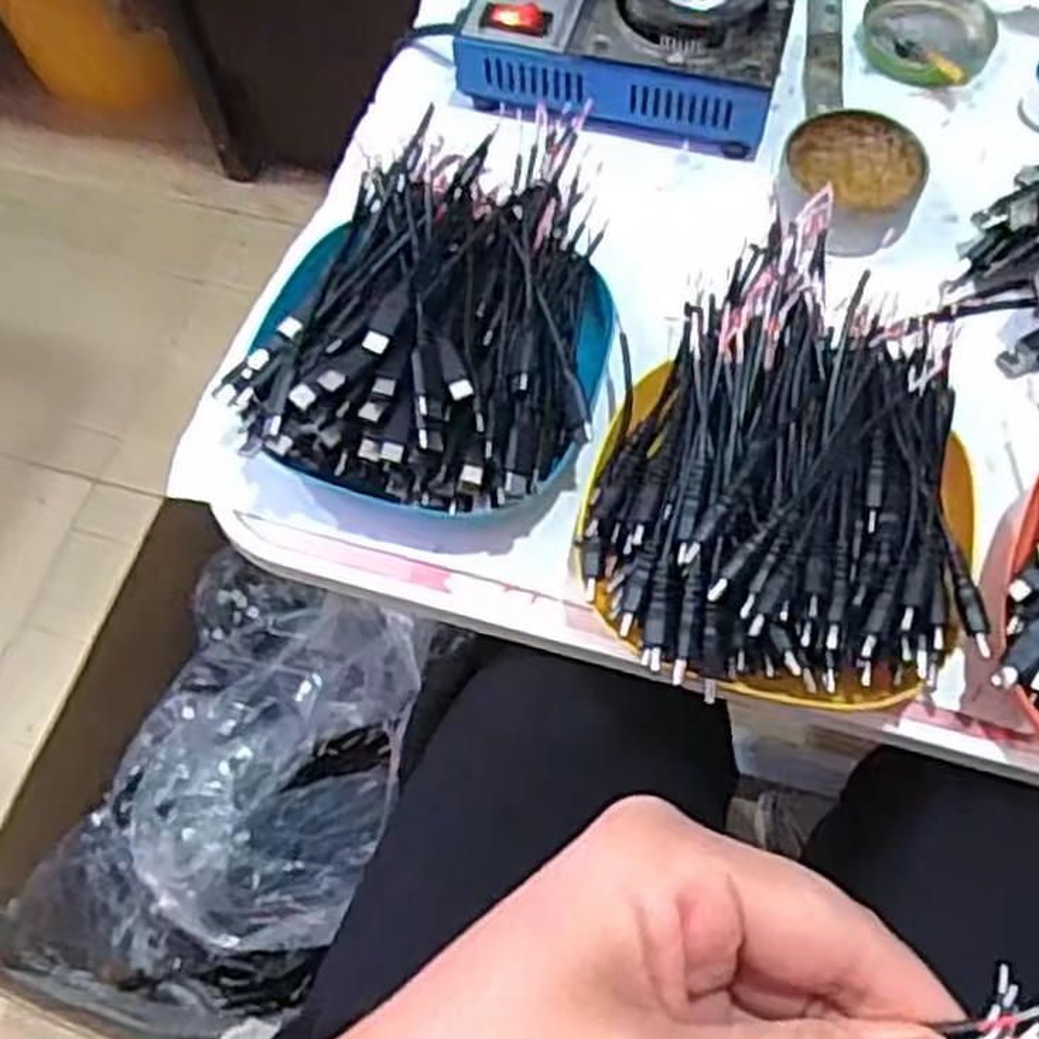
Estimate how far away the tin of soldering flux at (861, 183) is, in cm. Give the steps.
Endpoints: (776, 183), (926, 183)
Physical span ≈ 6.9 cm
Apparent span = 926 - 776 = 150 px
Focal length ≈ 1080 px
Depth = focal length · physical span / apparent span = 1080 · 6.9 / 150 = 49.7 cm
